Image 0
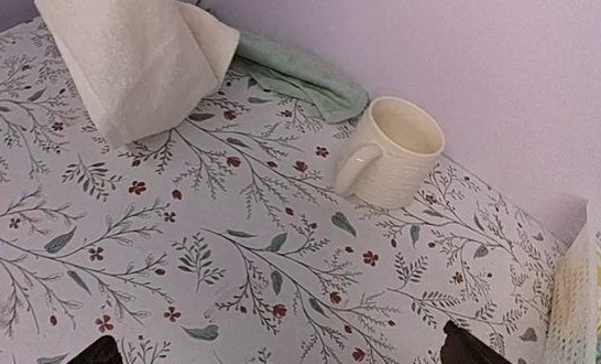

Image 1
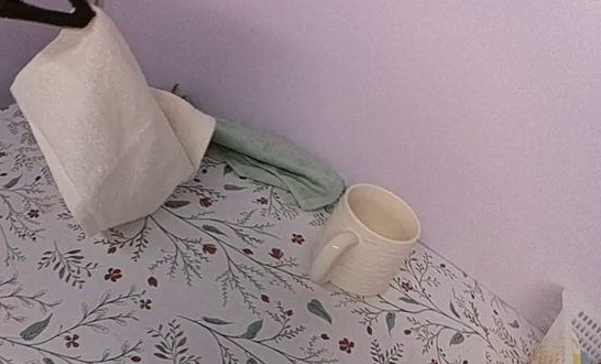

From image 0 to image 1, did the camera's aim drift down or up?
up
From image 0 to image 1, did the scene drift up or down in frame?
down
